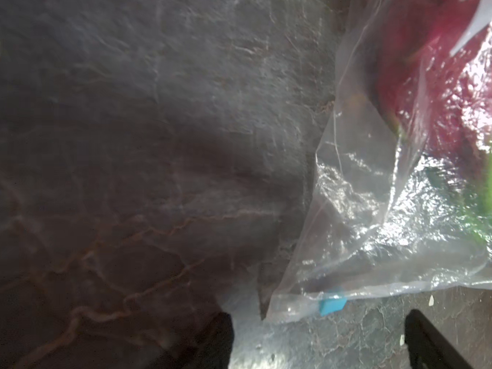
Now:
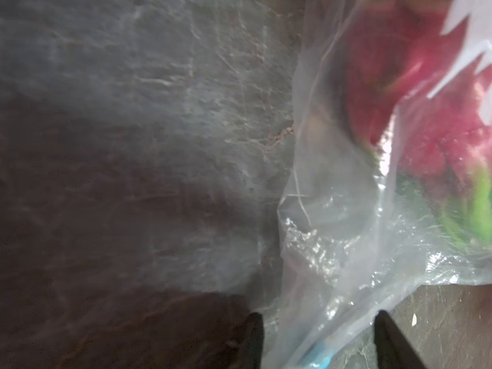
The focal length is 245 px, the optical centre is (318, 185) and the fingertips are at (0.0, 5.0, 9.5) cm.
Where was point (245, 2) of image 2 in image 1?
out of view
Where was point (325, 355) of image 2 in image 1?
[338, 293]
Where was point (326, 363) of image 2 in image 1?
[341, 302]
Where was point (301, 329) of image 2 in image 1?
[317, 261]
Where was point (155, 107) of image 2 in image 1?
[242, 68]
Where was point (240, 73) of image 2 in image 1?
[300, 52]
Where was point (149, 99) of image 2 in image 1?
[239, 62]
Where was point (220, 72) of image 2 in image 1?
[286, 49]
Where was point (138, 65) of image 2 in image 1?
[234, 36]
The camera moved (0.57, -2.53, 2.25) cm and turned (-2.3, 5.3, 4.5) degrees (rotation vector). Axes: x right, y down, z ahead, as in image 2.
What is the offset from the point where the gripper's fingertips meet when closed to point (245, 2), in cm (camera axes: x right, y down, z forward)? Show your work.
Same point in image 1: out of view, so can't triangulate
Depth by eye: about 10.2 cm
Right of the camera: about -3.0 cm
Down from the camera: about -7.1 cm
Offset = (right, down, depth) - fingertips = (-3.0, -7.1, 10.2) - (0.0, 5.0, 9.5) = (-3.0, -12.1, 0.7) cm
Is that point where the fingertips would close? no
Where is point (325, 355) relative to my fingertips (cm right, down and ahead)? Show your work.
Same point in image 1: (338, 293)
Lens distortion: small
With the camera's turn undone = (338, 293) rotated by (2.3, -5.3, -4.5) degrees = (323, 280)
Shift in y = 280 - 355 = -75 px
Pixels from centre = 280 - 185 = 95 px
Depth = (focal length * move down - pixels from centre * move ahead) / shift = (245 * (-2.53) - 95 * 2.25) / (-75) = (-619.85 - 213.75) / (-75) = -833.6 / (-75) = 11.1 cm
Right of the camera: about 0.3 cm
Down from the camera: about 7.2 cm
Offset = (right, down, depth) - fingertips = (0.3, 7.2, 11.1) - (0.0, 5.0, 9.5) = (0.3, 2.2, 1.6) cm
Is that point where the fingertips would close? no
